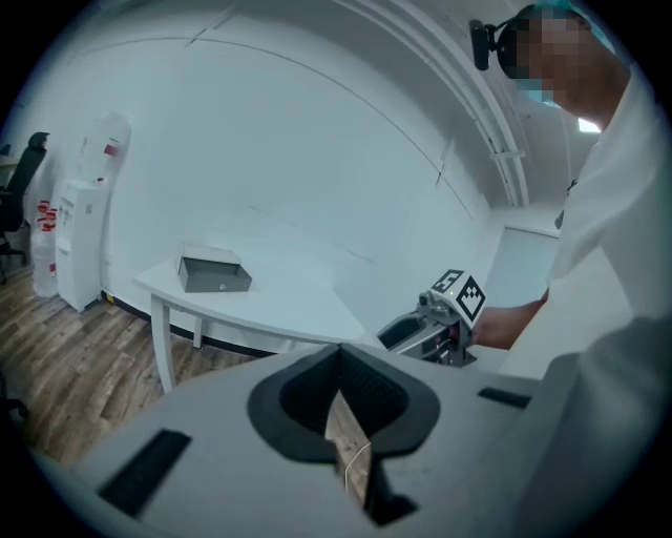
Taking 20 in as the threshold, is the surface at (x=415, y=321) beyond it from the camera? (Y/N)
N
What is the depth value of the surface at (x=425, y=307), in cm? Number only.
25
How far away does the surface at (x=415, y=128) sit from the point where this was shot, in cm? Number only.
101
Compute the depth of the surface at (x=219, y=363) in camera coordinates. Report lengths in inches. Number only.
33
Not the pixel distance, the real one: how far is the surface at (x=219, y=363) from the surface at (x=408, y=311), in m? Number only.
1.70
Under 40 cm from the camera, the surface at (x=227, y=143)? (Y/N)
N
